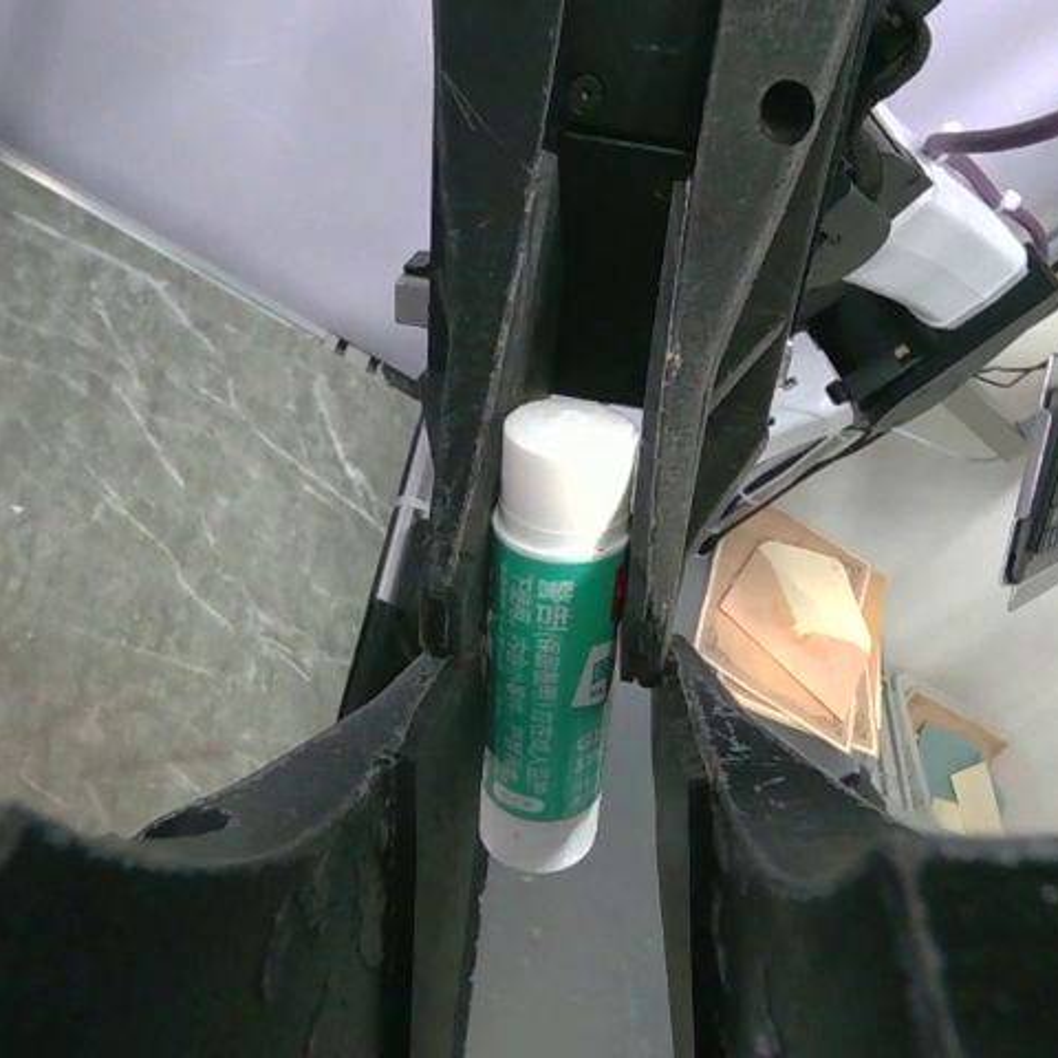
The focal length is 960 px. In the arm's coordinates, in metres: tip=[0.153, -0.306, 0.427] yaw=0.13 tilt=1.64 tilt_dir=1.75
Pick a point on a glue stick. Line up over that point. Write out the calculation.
Glue stick: pixel (569, 439)
Spot straight below the gripper: below the picture
Error right in the picture ≈ -0.027 m
Error up in the picture ≈ -0.006 m, after correcting for the viewing angle (in raw pixels, the point is above the landing spot)
Picture right, in the arm's axes = (cos(yaw), sin(yaw)) = (cos(0.13), sin(0.13)) = (0.992, 0.130)
Picture up, in the arm's axes = (-sin(yaw), cos(yaw)) = (-0.130, 0.992)
Move = error right × picture right + error up × picture up = -0.027 × (0.992, 0.130) + (-0.006) × (-0.130, 0.992) = (-0.026, -0.009) m
Goal = tip + move = (0.153, -0.306) + (-0.026, -0.009) = (0.127, -0.315) m
Distance to move = √((-0.026)² + (-0.009)²) = 0.028 m
Lined up to begin with (within 0.02 m)? 0.028 ≥ 0.02, so no
